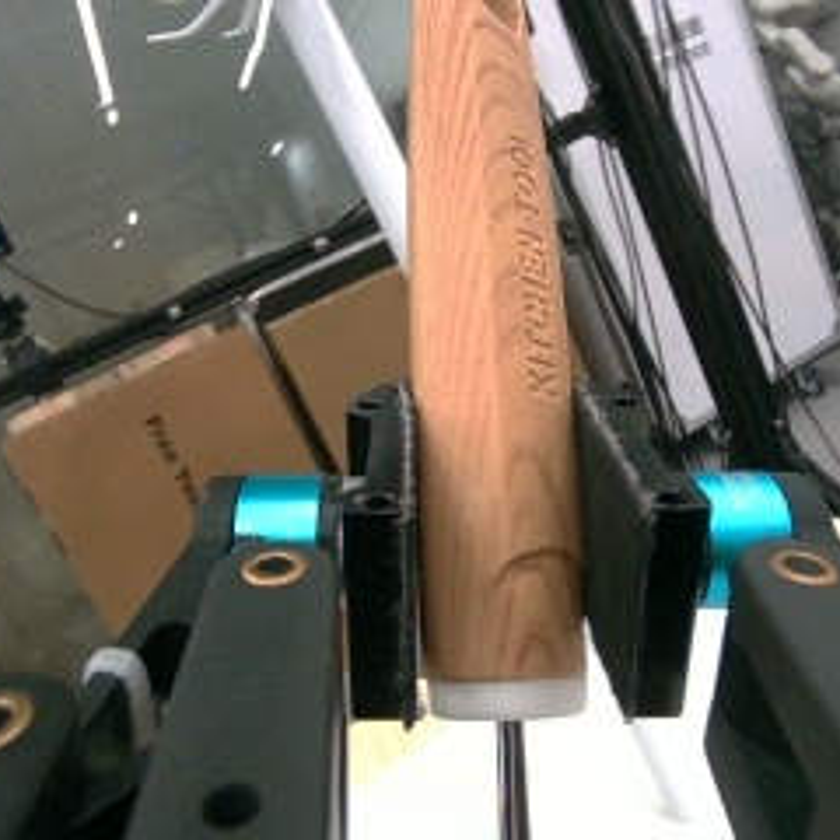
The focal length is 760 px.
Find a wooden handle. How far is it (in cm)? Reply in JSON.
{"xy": [491, 376], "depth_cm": 9.7}
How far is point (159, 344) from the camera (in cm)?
196.0
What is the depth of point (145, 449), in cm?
184.4
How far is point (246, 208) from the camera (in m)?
2.683
